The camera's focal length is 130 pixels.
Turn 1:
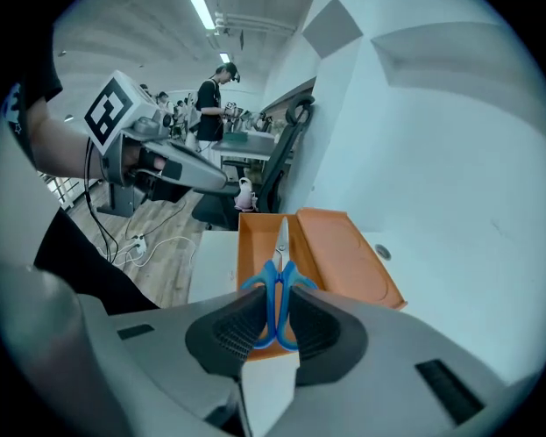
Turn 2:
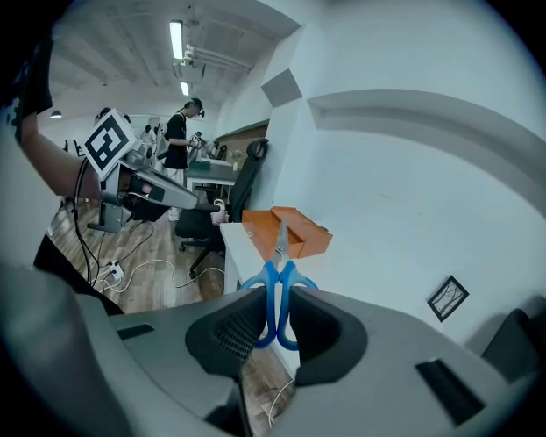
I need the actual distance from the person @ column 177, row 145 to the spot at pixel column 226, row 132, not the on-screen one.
about 2.292 meters

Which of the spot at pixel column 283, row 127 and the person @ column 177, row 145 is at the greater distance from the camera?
the person @ column 177, row 145

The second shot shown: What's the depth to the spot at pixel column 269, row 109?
about 1.286 meters

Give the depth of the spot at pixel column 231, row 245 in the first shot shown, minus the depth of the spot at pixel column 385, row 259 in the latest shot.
-0.238 meters

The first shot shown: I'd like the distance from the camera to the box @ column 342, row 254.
about 0.232 meters

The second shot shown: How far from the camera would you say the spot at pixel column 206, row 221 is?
about 1.120 meters

